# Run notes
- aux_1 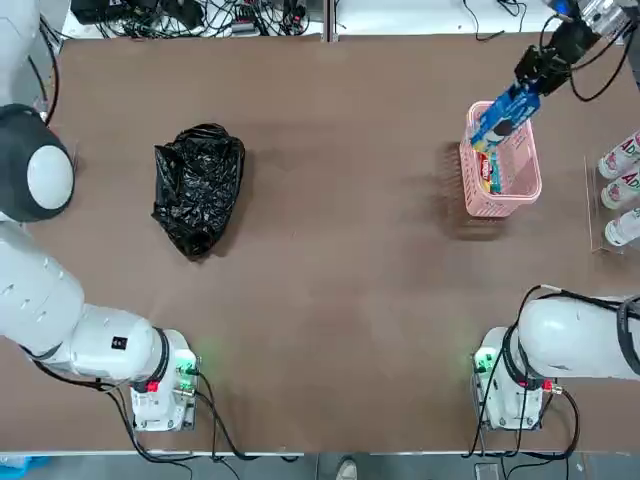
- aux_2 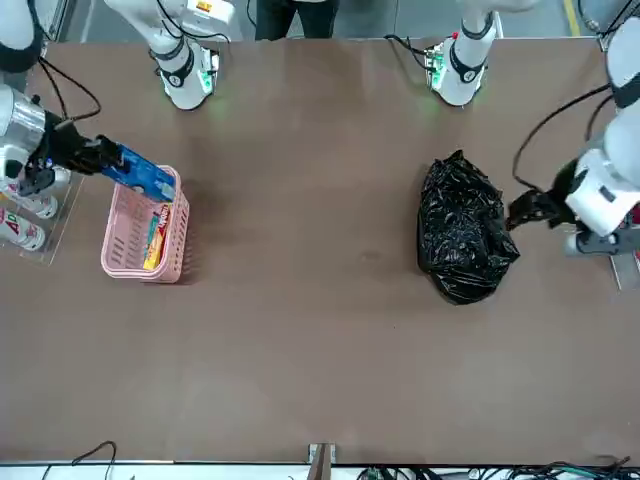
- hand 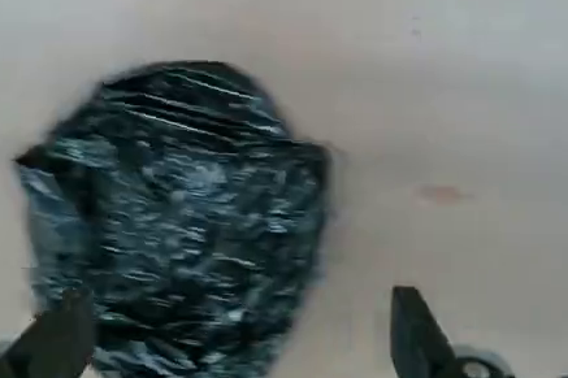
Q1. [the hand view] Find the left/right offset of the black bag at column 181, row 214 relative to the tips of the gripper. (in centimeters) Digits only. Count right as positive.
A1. -10.1

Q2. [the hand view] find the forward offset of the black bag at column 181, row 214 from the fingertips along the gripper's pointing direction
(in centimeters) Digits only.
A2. 39.9

